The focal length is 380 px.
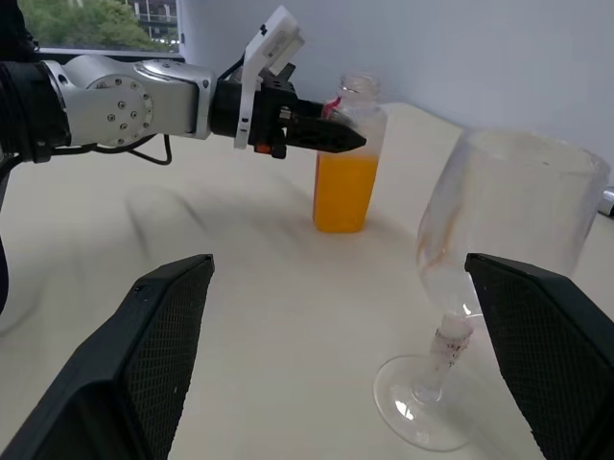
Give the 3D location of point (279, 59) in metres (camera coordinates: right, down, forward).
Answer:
(-0.019, -0.146, 0.324)

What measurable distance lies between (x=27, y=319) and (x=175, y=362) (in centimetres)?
27.0

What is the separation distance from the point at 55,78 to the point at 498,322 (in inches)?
12.44

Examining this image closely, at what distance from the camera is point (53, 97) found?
267mm

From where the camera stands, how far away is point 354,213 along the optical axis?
395mm

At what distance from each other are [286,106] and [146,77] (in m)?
0.12

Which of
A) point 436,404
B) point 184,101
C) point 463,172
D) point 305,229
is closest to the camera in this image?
point 463,172

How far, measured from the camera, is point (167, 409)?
0.07m

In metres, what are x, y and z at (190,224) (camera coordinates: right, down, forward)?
(-0.117, -0.005, 0.396)

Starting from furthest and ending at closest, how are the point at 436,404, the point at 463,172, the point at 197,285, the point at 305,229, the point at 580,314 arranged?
1. the point at 305,229
2. the point at 436,404
3. the point at 463,172
4. the point at 197,285
5. the point at 580,314

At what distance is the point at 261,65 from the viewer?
31.8 cm

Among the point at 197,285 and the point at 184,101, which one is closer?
the point at 197,285

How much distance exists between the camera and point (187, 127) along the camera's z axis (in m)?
0.34

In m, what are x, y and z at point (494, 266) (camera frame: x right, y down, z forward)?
(0.047, 0.009, 0.091)

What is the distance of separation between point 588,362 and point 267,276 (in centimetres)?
28.8

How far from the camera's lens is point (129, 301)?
0.07 meters

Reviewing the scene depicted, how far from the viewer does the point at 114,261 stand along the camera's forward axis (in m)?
0.34

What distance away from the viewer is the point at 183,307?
0.263 ft

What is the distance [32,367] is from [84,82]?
0.20 m

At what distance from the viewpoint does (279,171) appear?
51.9 centimetres

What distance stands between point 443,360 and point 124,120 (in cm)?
29.4

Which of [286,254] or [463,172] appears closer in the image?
[463,172]

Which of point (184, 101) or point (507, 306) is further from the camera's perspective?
point (184, 101)
